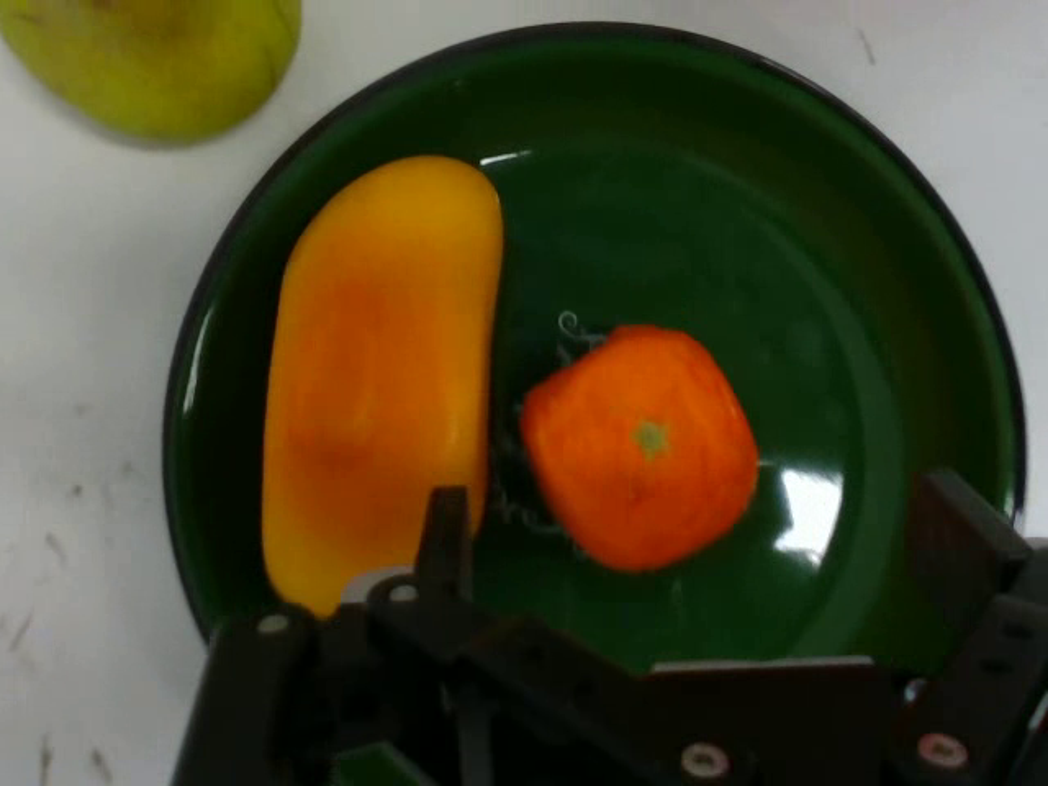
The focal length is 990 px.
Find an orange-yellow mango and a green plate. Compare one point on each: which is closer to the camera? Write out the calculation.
Orange-yellow mango: pixel (380, 367), depth ~ 24.2 cm
Green plate: pixel (817, 213), depth ~ 28.0 cm
Compare the depths: 24.2 < 28.0
Answer: orange-yellow mango
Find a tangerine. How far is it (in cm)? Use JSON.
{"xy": [642, 444], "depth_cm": 23.6}
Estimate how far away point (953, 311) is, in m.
0.264
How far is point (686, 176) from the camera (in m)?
0.283
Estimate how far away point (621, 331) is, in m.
0.250
